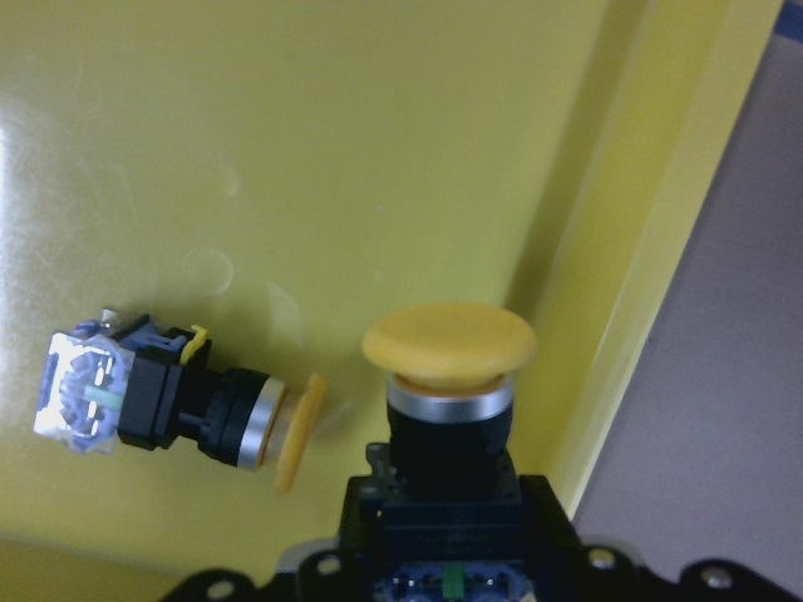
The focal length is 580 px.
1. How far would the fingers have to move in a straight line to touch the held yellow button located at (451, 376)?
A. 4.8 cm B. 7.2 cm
A
